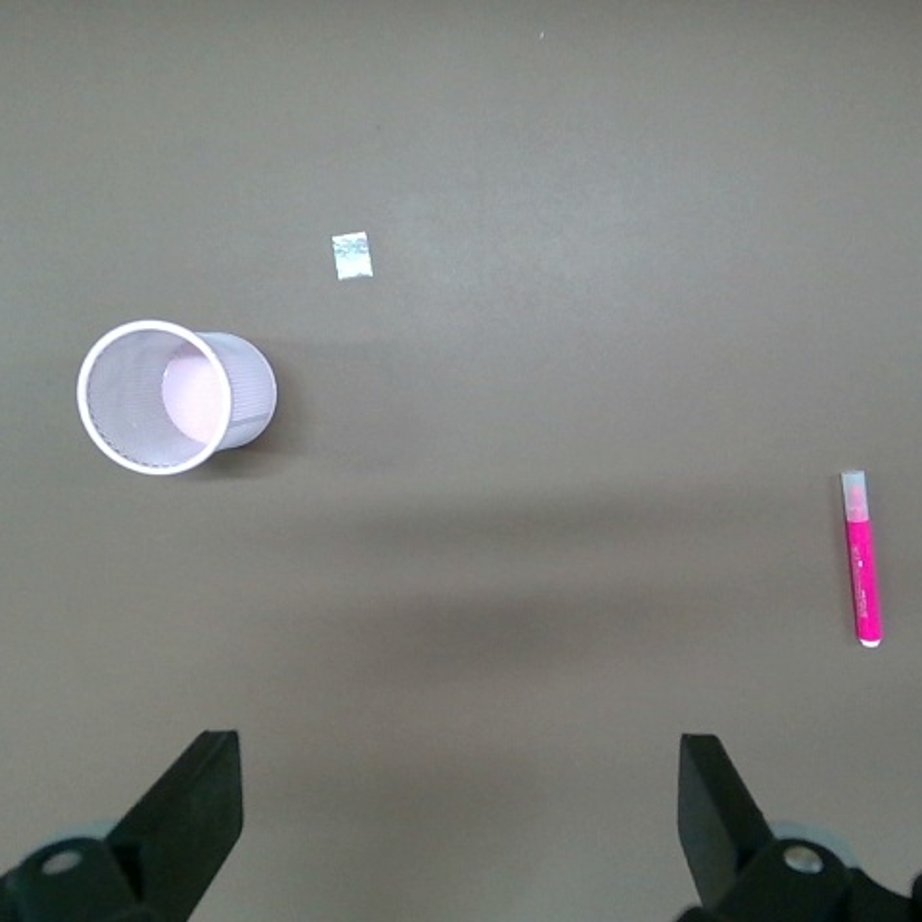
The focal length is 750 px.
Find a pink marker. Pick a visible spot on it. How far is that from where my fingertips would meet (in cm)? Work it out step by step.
Where the fingertips would meet: pixel (462, 750), depth ≈ 16.4 cm
Pink marker: pixel (869, 619), depth ≈ 54.5 cm
Ahead = object depth - fingertip depth = 54.5 - 16.4 = 38.1 cm
Right of the fingertips ≈ 27.5 cm
Down from the fingertips ≈ 4.8 cm
Distance = sqrt(ahead^2 + right^2 + down^2) = sqrt(38.1^2 + 27.5^2 + 4.8^2) = 47.2 cm
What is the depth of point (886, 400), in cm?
52.8
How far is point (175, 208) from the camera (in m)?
0.51
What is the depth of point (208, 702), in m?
0.56
